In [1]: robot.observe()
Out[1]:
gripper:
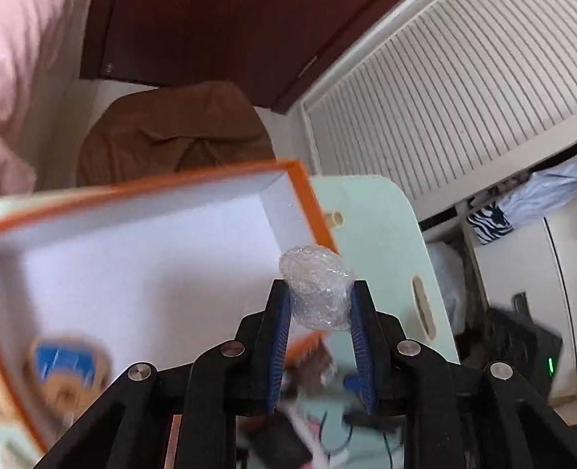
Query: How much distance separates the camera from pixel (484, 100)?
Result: 54.6 centimeters or so.
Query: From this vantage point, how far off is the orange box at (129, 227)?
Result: Roughly 20.8 centimeters from the viewpoint.
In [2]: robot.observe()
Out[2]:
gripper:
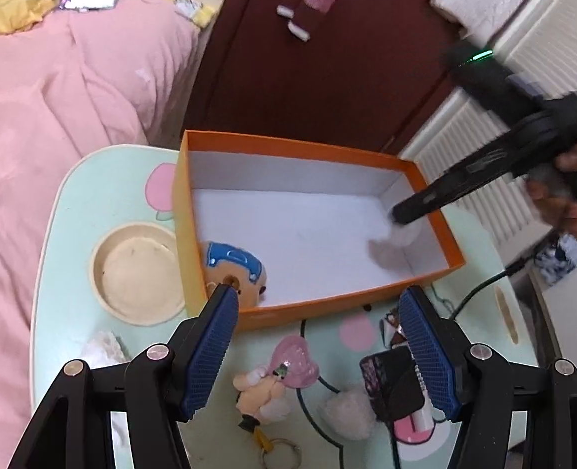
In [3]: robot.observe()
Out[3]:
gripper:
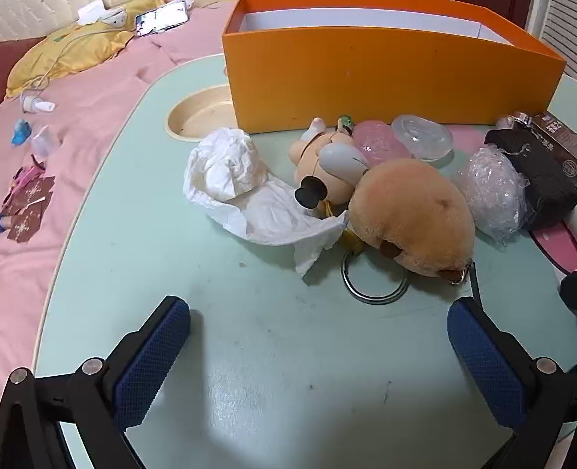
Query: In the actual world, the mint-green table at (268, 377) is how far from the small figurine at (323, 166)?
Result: The distance is about 8.3 centimeters.
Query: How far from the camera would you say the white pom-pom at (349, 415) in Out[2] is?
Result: About 17.7 centimeters.
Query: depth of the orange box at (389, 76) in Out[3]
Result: Estimated at 13.7 centimeters.
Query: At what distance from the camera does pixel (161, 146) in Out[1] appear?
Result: Approximately 61.4 centimeters.
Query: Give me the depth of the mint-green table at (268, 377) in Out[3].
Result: Estimated at 9.5 centimeters.
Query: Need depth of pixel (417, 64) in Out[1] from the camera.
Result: Close to 68.8 centimeters.
